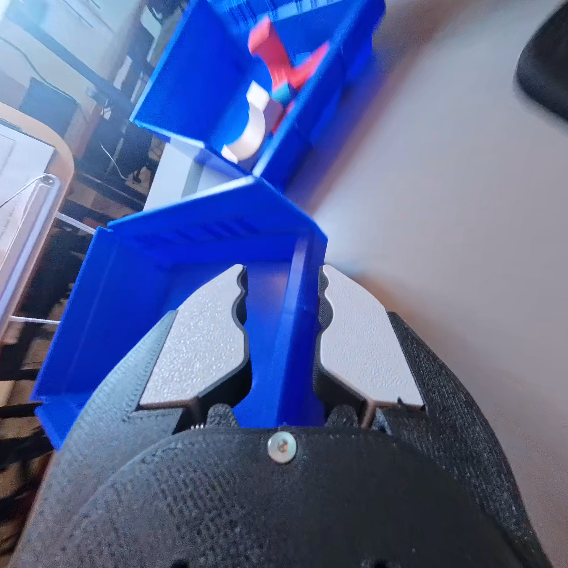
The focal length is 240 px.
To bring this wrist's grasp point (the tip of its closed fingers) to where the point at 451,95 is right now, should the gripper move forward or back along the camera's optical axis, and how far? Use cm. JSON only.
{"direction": "forward", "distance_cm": 5.3}

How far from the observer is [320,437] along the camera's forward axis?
0.051m

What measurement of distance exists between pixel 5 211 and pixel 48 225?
3.7 cm

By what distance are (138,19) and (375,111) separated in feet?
6.872

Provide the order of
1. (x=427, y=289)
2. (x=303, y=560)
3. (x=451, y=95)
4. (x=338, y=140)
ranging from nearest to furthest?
1. (x=303, y=560)
2. (x=427, y=289)
3. (x=451, y=95)
4. (x=338, y=140)

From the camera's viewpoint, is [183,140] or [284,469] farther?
[183,140]

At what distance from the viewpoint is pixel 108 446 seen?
0.053 meters

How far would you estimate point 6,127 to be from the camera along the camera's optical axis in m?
0.279

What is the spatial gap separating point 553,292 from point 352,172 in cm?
17.2

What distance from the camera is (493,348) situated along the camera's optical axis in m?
0.142

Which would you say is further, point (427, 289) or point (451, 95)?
point (451, 95)

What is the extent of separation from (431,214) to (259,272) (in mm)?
162

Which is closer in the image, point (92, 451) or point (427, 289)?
point (92, 451)

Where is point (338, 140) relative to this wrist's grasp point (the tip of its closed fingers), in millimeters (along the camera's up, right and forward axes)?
(144, 58, 110)

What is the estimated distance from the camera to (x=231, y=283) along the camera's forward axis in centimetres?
10.9

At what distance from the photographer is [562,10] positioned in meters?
0.152

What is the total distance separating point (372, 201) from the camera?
21.3cm

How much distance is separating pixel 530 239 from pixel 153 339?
0.690 feet

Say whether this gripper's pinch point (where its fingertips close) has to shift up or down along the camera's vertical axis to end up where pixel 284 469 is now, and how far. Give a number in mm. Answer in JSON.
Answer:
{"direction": "down", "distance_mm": 45}

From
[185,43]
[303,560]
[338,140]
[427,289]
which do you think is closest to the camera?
[303,560]

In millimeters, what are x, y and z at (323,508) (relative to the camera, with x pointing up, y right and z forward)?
(-39, 7, 42)

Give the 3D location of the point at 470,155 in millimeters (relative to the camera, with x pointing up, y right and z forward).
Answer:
(95, 139, 177)

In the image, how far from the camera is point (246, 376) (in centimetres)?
7.5

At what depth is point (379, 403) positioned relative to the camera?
62 millimetres

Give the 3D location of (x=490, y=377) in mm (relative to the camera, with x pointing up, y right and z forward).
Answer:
(-55, 121, 139)

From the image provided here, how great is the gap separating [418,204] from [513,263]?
7.5 cm

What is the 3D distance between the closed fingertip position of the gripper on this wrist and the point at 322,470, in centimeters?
10.8
